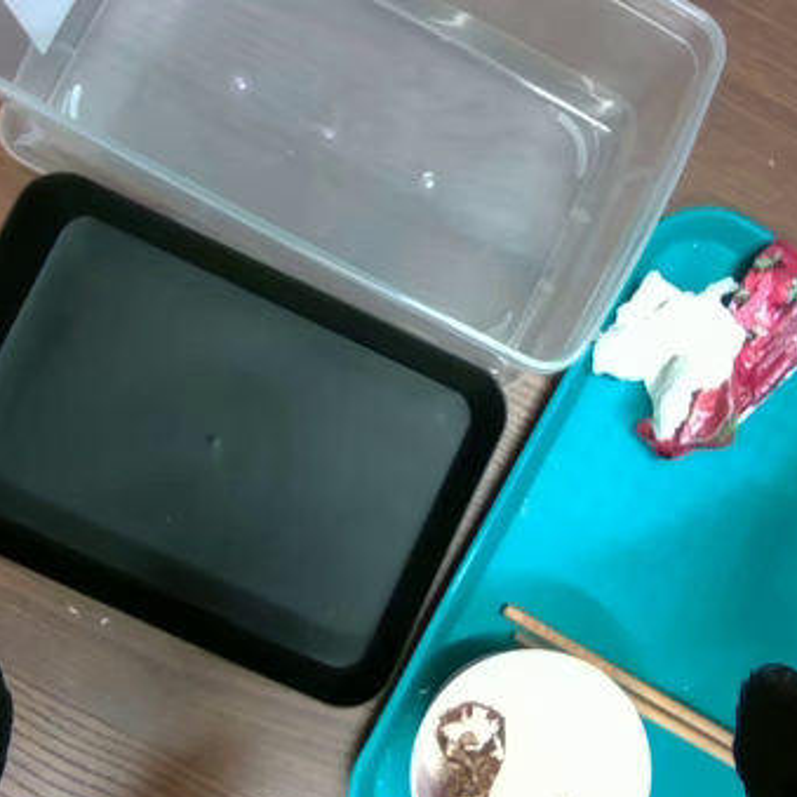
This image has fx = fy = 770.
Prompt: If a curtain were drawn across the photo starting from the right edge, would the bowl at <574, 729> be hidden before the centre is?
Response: yes

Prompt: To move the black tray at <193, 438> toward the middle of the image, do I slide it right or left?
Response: right

